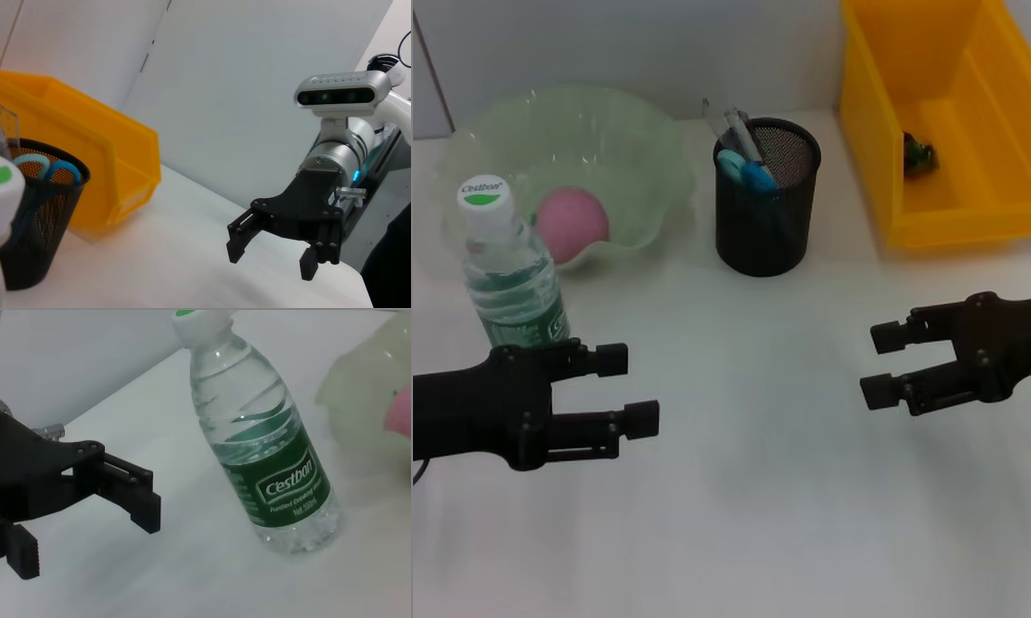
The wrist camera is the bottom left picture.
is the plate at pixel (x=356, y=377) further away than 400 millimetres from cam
yep

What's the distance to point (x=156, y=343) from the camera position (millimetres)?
880 millimetres.

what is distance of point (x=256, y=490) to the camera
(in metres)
0.401 metres.

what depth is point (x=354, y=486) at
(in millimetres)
Roughly 466 millimetres.

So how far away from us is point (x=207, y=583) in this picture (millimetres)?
Approximately 447 millimetres.

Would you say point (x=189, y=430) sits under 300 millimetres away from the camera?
nope

